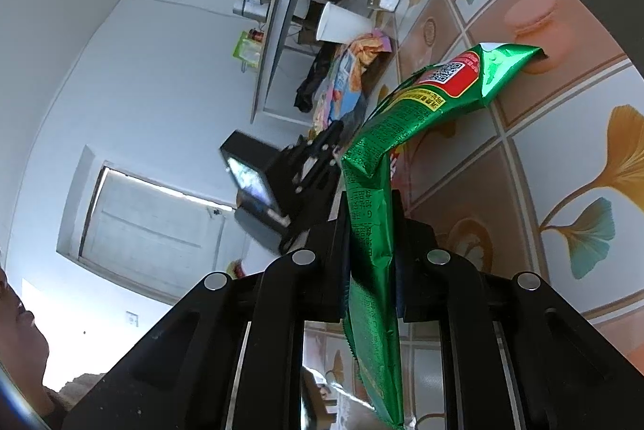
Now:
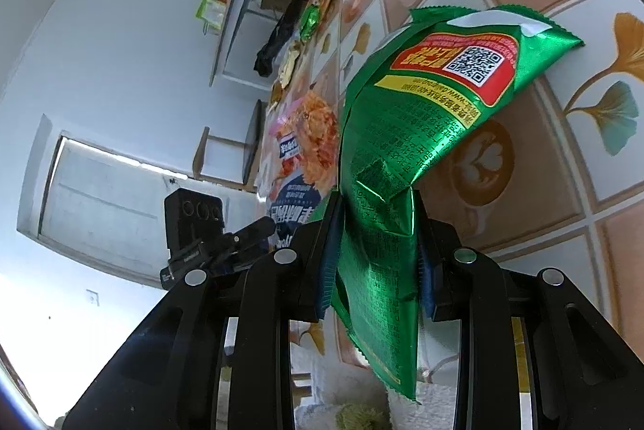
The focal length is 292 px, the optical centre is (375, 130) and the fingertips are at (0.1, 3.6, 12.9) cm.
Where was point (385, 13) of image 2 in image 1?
[400, 77]
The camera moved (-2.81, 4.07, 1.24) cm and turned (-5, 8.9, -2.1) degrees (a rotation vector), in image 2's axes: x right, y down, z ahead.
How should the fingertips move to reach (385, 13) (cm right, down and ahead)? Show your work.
Match in image 1: (400, 77)
Lens distortion: too large to triangulate
Depth ~ 28.2 cm
Right of the camera ~ 1.0 cm
Down from the camera ~ -12.1 cm
From the fingertips = (right, down, depth) - fingertips = (1.0, -12.1, 28.2) - (0.1, 3.6, 12.9) = (0.9, -15.7, 15.3) cm
Between the fingers? no
